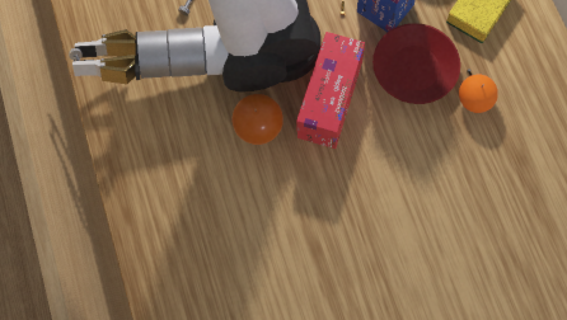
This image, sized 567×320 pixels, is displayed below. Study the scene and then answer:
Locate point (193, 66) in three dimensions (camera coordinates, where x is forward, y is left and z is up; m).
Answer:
(1.184, 0.136, 0.143)

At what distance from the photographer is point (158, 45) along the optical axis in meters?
1.169

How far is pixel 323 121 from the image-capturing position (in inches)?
45.66

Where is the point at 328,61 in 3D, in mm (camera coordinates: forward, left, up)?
(1186, -70, 152)

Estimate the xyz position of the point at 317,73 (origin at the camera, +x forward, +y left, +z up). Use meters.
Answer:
(1.182, -0.052, 0.134)

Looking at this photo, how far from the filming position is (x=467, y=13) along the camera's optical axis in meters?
1.254

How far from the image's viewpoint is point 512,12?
1.291 meters

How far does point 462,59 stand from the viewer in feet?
4.167

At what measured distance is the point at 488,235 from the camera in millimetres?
1187

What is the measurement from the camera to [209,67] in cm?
118.9

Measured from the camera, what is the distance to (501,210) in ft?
3.927

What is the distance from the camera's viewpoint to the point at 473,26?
4.093 feet
